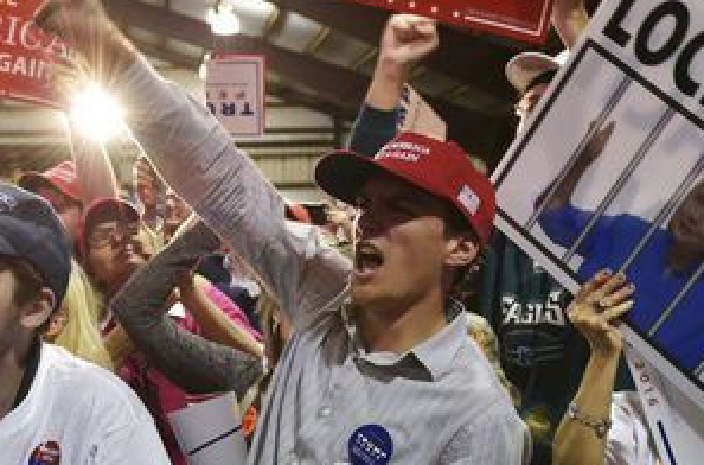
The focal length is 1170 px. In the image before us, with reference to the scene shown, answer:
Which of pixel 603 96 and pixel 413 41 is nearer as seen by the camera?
pixel 603 96

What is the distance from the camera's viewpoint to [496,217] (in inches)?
95.4

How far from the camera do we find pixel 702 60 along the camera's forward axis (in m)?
2.22

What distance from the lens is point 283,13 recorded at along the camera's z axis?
19.4 m

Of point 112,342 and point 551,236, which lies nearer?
point 551,236

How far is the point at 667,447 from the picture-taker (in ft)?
7.47

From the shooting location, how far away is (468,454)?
214cm

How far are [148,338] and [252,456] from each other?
3.88 feet

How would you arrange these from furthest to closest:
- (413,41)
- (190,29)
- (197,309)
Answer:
(190,29) > (197,309) > (413,41)

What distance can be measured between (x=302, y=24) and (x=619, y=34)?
1823 centimetres

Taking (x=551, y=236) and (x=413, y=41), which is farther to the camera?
(x=413, y=41)

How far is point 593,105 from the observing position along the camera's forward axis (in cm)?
232

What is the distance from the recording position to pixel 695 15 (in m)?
2.22

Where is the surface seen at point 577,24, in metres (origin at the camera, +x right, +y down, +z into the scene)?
(0.59, -0.54, 3.11)

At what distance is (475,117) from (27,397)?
18.5 m

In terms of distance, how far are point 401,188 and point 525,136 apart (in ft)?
0.92

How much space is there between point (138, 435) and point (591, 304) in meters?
0.90

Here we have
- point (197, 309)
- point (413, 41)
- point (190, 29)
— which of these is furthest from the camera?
point (190, 29)

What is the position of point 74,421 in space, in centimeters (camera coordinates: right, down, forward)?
(-48, 33, 202)

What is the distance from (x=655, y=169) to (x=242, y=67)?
6715mm

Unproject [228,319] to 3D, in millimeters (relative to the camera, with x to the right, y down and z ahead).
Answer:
(-427, 300, 4021)

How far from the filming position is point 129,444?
201 centimetres

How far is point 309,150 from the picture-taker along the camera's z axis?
26670mm
